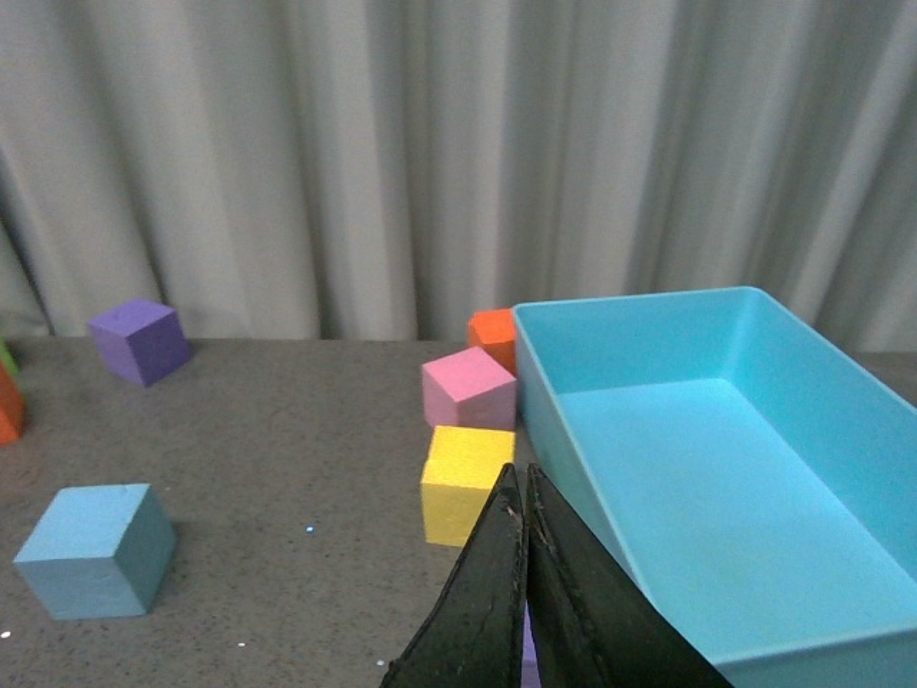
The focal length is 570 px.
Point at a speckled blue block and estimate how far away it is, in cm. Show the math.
Location: (93, 559)
Edge pixels: (92, 486), (98, 616)
Span in pixels = sqrt((98 - 92)^2 + (616 - 486)^2) = 130 px
Real span ≈ 8.1 cm
Distance = focal length * real span / span in pixels = 570 * 8.1 / 130 = 35.5 cm
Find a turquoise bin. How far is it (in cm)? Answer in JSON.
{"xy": [740, 465], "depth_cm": 47.4}
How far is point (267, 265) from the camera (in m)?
0.60
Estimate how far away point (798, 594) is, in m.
0.38
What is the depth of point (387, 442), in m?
0.50
